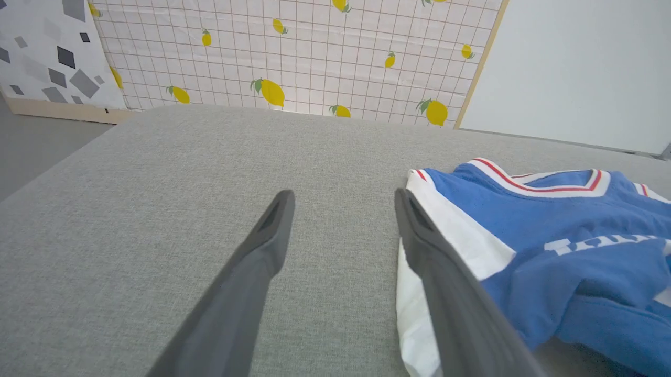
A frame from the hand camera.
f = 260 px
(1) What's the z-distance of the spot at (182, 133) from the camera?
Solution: 33.2cm.
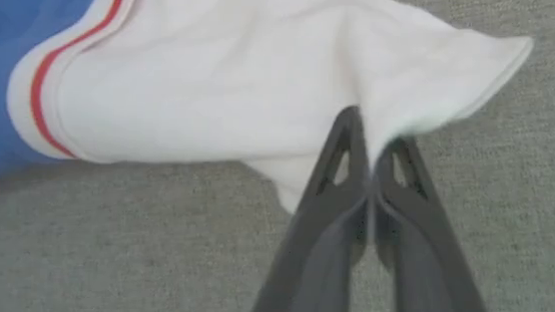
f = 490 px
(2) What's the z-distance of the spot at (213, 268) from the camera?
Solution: 16.3cm.
